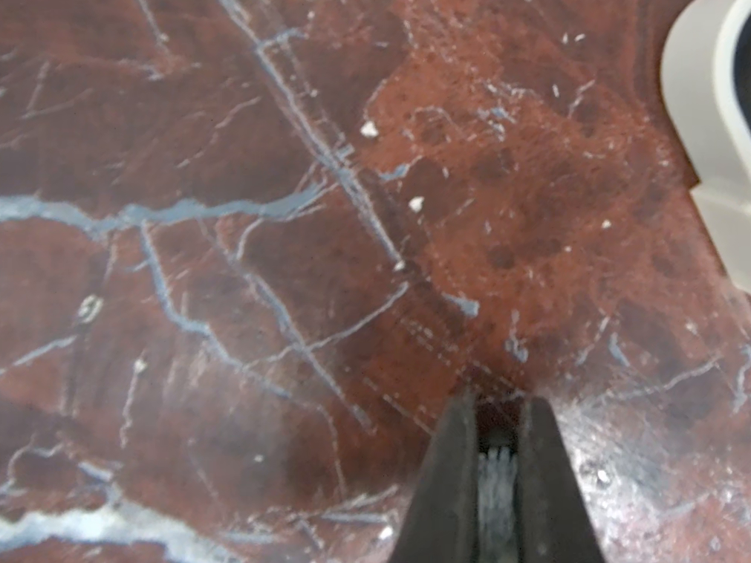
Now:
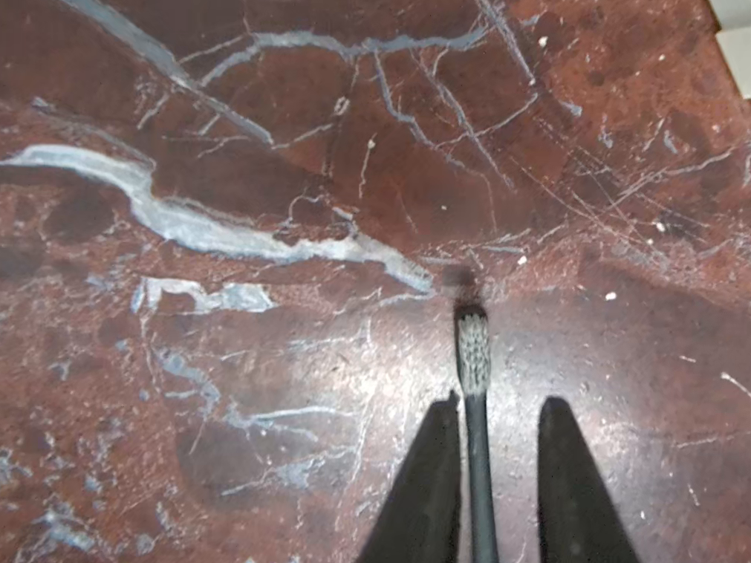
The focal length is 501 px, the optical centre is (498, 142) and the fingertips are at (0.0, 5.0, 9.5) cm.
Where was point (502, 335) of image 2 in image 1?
out of view
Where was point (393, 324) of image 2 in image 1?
out of view
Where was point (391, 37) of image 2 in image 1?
[169, 202]
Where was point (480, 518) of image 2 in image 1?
out of view
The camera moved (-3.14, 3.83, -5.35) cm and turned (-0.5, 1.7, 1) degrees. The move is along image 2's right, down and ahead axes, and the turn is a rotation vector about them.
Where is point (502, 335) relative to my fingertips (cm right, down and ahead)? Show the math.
In image 1: out of view, so can't triangulate
Estimated depth ≈ 15.3 cm
Right of the camera ≈ 0.1 cm
Down from the camera ≈ 5.5 cm
Offset = (right, down, depth) - fingertips = (0.1, 5.5, 15.3) - (0.0, 5.0, 9.5) = (0.1, 0.5, 5.8) cm
Between the fingers? no
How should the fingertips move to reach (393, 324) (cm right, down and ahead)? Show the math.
In image 1: out of view, so can't triangulate
Estimated depth ≈ 14.8 cm
Right of the camera ≈ -3.1 cm
Down from the camera ≈ 5.0 cm
Offset = (right, down, depth) - fingertips = (-3.1, 5.0, 14.8) - (0.0, 5.0, 9.5) = (-3.1, 0.0, 5.3) cm
Between the fingers? no
